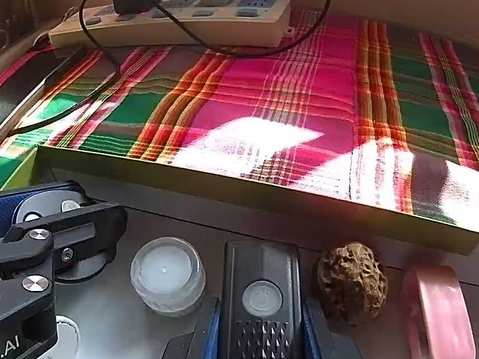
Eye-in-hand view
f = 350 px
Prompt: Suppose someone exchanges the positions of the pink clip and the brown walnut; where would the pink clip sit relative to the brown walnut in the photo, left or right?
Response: left

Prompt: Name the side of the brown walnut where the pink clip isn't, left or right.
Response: left

